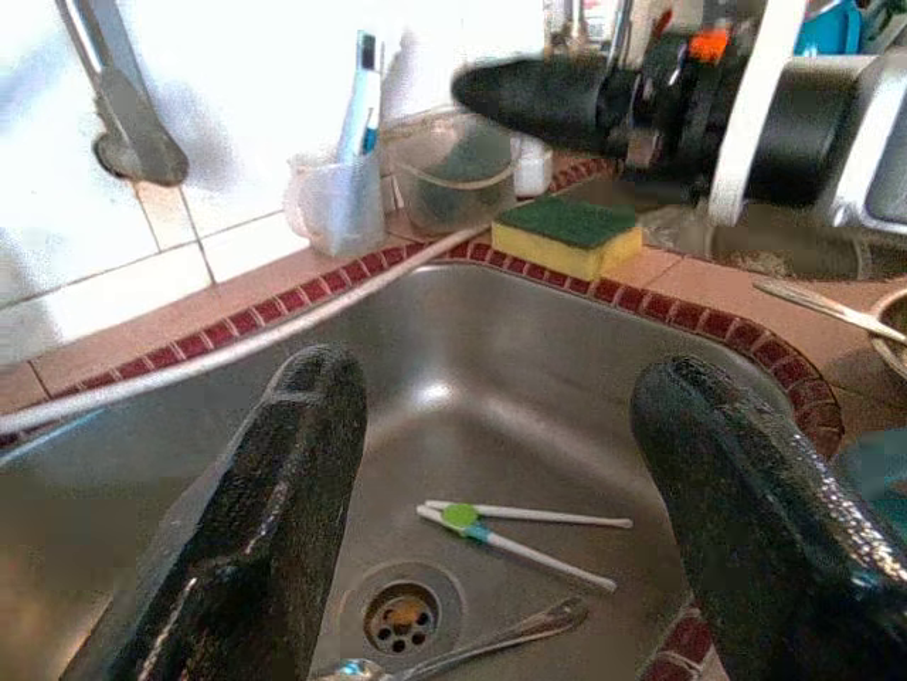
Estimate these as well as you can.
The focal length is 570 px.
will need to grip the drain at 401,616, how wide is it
50 millimetres.

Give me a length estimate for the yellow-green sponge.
114 millimetres.

